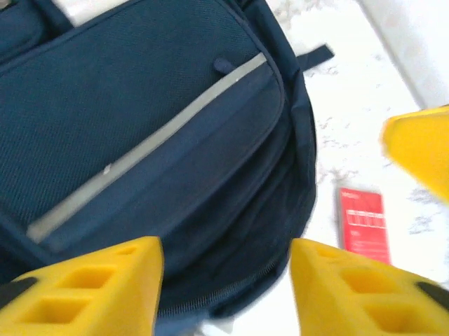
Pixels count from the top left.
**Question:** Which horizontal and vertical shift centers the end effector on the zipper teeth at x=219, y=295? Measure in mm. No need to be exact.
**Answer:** Needs 5 millimeters to the left and 91 millimeters down to point at the zipper teeth at x=219, y=295.

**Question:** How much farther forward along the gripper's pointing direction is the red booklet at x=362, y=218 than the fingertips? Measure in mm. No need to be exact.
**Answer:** 200 millimeters from the fingertips.

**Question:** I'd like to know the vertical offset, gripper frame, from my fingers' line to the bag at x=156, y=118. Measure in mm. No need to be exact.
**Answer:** That's 1 millimeter up, gripper frame.

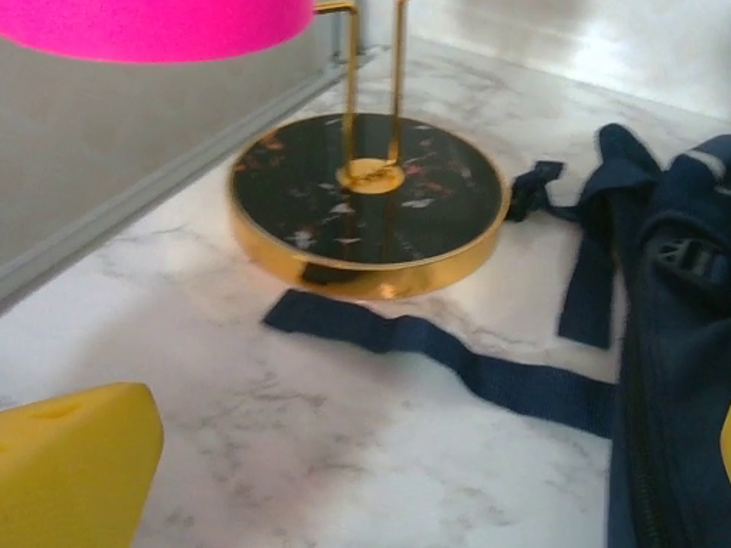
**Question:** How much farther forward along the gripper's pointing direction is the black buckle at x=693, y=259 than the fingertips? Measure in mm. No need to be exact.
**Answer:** 140 millimeters from the fingertips.

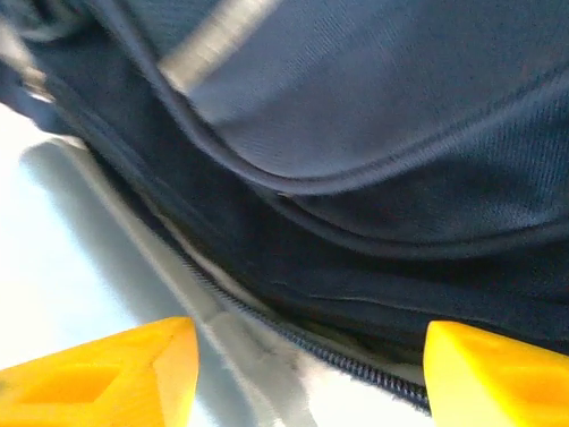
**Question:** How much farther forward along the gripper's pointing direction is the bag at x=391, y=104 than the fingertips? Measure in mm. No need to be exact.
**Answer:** 29 millimeters from the fingertips.

